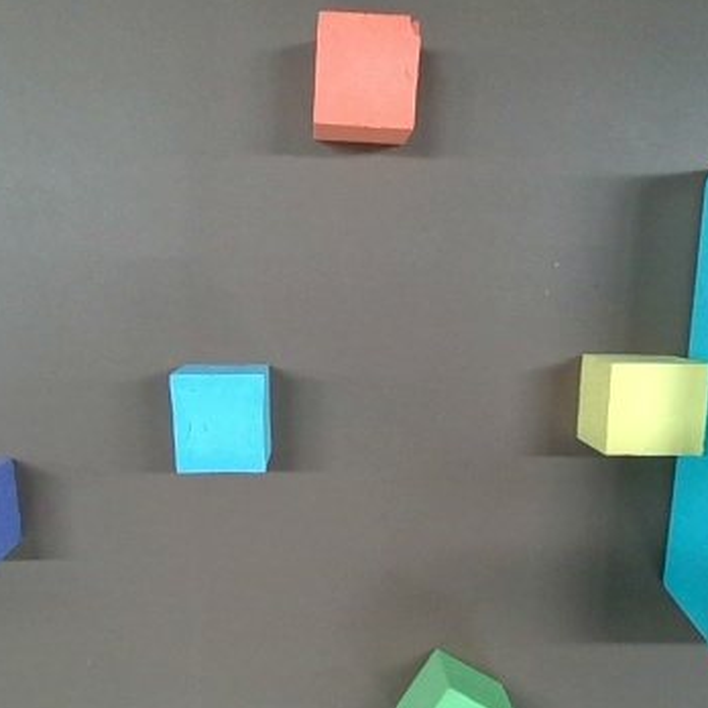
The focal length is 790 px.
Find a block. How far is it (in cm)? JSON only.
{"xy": [369, 51], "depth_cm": 44.8}
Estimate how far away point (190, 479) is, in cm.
56.1
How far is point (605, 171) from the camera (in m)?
0.524
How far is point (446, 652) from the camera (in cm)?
59.5
